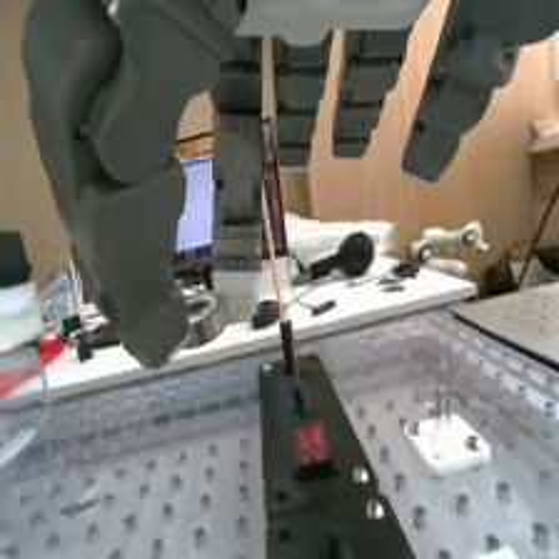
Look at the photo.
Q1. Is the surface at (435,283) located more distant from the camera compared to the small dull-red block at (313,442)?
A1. Yes.

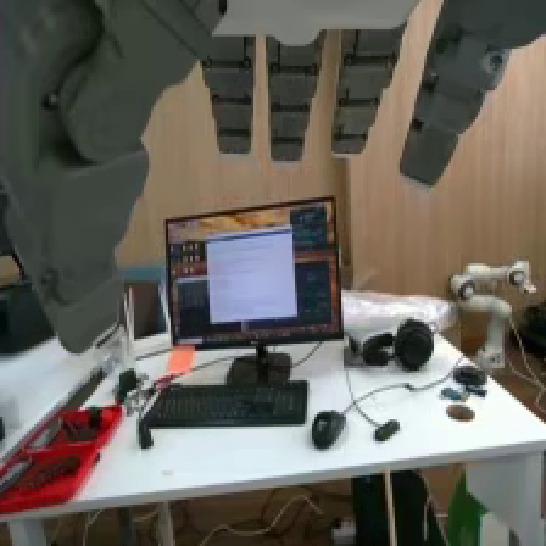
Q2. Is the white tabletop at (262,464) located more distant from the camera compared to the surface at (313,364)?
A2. No.

